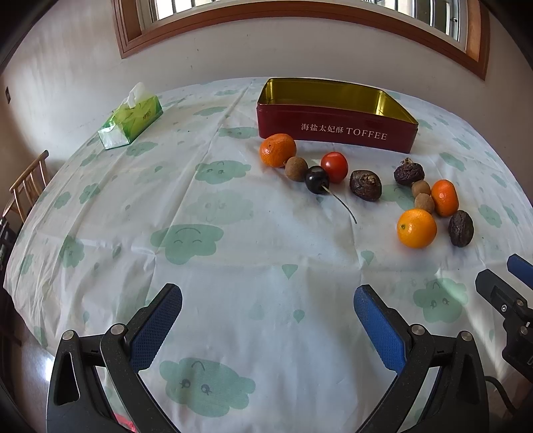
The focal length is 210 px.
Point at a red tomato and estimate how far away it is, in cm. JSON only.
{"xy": [333, 163], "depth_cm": 19.0}
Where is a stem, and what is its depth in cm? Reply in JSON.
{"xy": [322, 185], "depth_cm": 18.5}
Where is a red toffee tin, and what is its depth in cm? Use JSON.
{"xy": [306, 109], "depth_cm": 22.1}
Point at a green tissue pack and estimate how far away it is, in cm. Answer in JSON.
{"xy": [139, 110], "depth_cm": 31.4}
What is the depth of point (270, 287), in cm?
14.4
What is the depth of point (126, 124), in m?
0.29
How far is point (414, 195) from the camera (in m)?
0.18
